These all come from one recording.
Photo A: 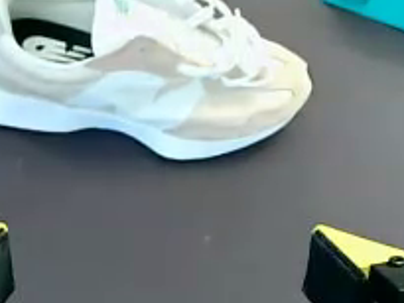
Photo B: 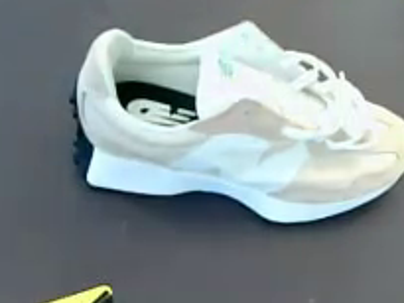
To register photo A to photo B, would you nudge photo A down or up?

Down

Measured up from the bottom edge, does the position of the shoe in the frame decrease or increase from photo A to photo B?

Decrease

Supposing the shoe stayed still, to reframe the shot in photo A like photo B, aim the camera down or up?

Up

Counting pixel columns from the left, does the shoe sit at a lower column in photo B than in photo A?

No

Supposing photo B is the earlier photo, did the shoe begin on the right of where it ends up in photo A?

Yes

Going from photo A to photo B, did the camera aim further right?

No

